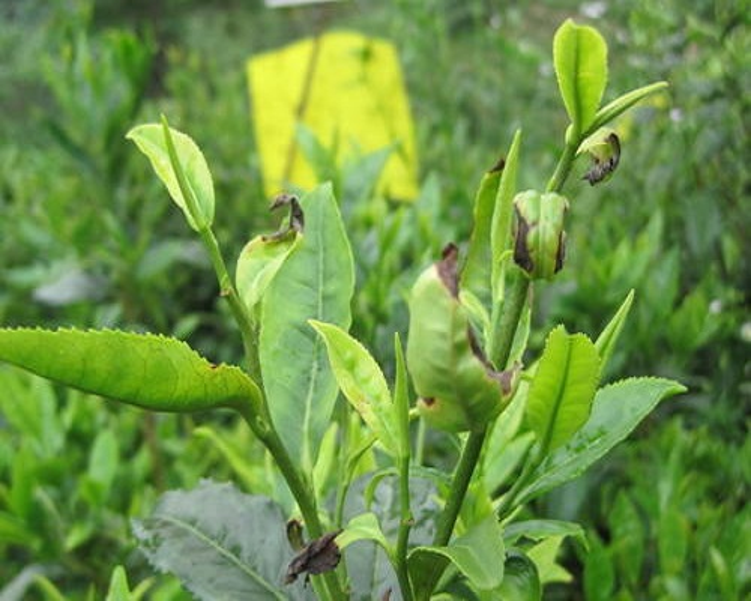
**What does the yellow sticky trap near 332,108 measure across?**
The yellow sticky trap near 332,108 is approximately 0.19 metres in width.

**Estimate the camera's range to the yellow sticky trap near 332,108.**
By my estimate, the yellow sticky trap near 332,108 is 2.01 metres from the camera.

